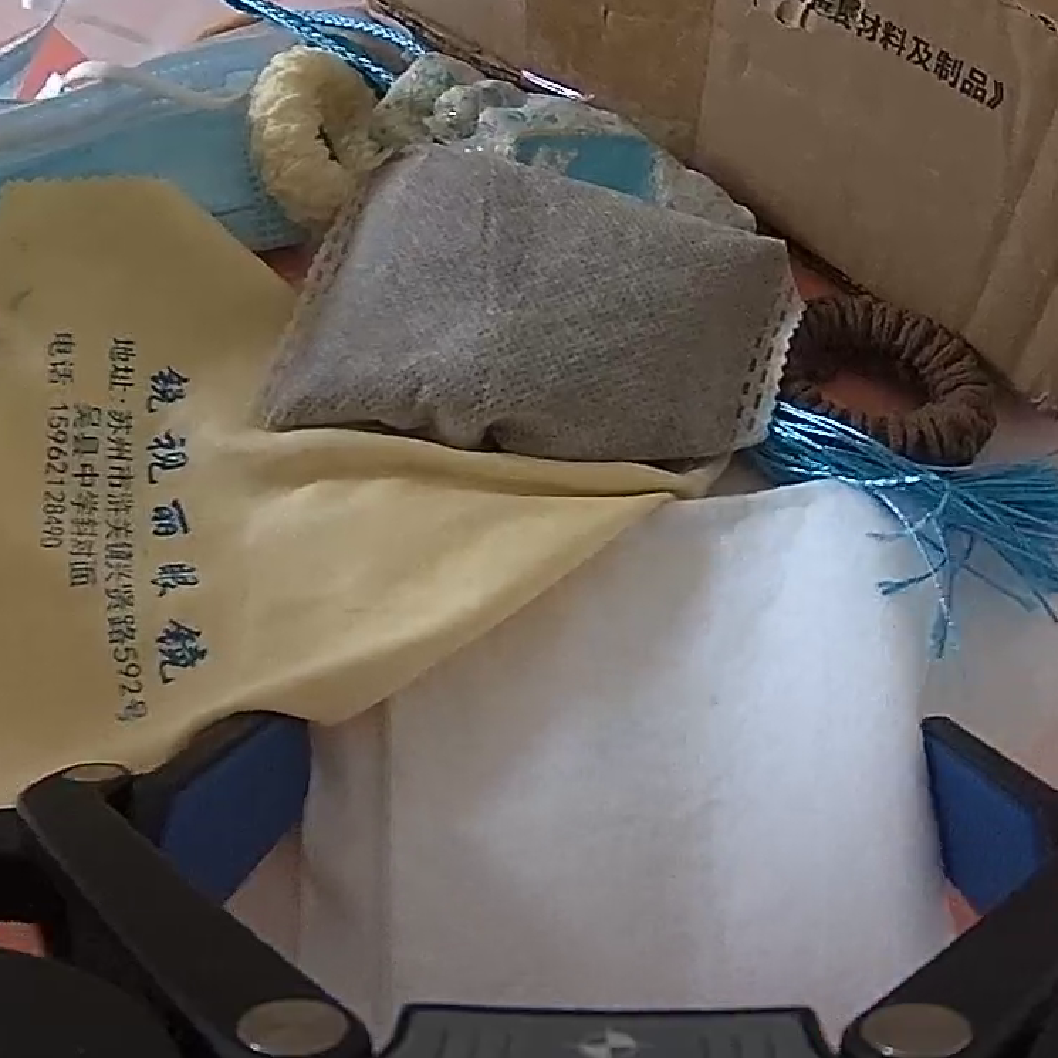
<question>Report the longest visible dimension of the grey pouch at (489, 300). (Unit: centimeters)</question>
<answer>8.6</answer>
<question>What's the distance between the white cloth at (662, 794) and the blue tassel at (1026, 511) in centimeters?</question>
<answer>8.7</answer>
<question>which is nearer, the blue tassel at (1026, 511) or the cardboard box at (970, 19)</question>
<answer>cardboard box</answer>
